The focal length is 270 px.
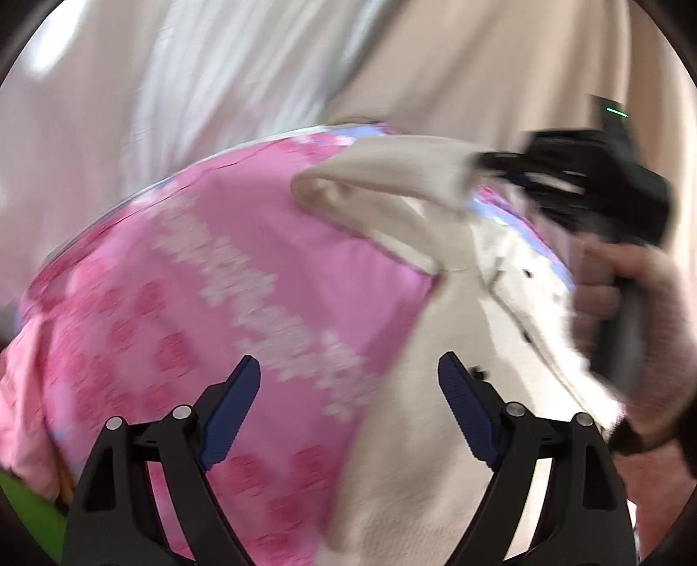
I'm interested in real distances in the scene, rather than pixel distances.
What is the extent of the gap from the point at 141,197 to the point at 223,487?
30.4cm

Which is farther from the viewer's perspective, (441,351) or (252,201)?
(252,201)

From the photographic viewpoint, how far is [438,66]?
1.209 feet

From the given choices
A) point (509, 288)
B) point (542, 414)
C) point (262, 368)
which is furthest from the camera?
point (509, 288)

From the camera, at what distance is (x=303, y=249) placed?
27.3 centimetres

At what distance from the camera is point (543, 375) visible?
0.263 meters

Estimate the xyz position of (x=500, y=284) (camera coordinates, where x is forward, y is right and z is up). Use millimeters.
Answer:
(323, 207, -4)

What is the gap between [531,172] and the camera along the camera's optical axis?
0.477 ft

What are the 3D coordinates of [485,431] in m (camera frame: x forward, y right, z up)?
(0.065, 0.042, -0.046)

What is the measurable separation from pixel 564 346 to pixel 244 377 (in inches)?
17.55

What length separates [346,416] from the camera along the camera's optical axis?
0.645 ft

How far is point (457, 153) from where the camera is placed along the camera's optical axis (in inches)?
7.73

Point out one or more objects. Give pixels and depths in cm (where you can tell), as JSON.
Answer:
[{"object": "pink floral bedspread", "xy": [227, 279], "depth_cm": 22.4}, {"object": "cream garment", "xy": [458, 348]}]

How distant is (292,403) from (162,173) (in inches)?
11.67

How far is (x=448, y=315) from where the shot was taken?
25.9cm

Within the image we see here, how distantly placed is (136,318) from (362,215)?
10.34 inches

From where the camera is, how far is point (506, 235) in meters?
0.385

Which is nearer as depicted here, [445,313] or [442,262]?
[445,313]
